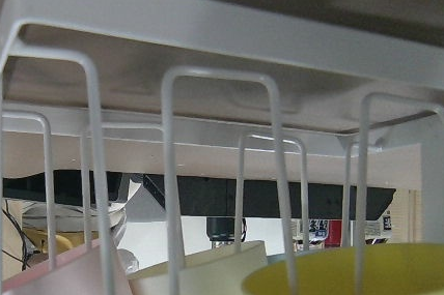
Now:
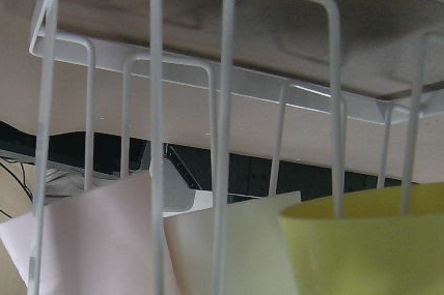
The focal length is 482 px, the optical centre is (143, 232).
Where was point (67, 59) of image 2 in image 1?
[23, 130]
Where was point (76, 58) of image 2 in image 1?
[31, 128]
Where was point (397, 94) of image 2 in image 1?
[355, 129]
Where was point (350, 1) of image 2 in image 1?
[291, 70]
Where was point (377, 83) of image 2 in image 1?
[334, 123]
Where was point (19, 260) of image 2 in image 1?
out of view
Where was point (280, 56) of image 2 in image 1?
[235, 109]
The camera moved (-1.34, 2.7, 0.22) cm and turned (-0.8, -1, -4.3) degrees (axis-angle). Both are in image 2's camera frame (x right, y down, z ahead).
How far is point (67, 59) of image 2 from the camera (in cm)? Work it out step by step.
In image 1: (23, 130)
Lens distortion: small
With the camera's turn undone = (23, 130) rotated by (0.8, 1, 4.3) degrees = (40, 115)
Shift in y = 115 - 59 = 56 px
Pixels from centre = 115 - 232 = -117 px
Depth = (focal length * move down - pixels from centre * move ahead) / shift = (482 * 2.7 - (-117) * 0.22) / 56 = (1301.4 - (-25.74)) / 56 = 1327.14 / 56 = 23.7 cm
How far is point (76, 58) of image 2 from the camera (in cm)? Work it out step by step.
In image 1: (31, 128)
Lens distortion: small
With the camera's turn undone = (31, 128) rotated by (0.8, 1, 4.3) degrees = (48, 114)
Shift in y = 114 - 58 = 56 px
Pixels from centre = 114 - 232 = -118 px
Depth = (focal length * move down - pixels from centre * move ahead) / shift = (482 * 2.7 - (-118) * 0.22) / 56 = (1301.4 - (-25.96)) / 56 = 1327.36 / 56 = 23.7 cm
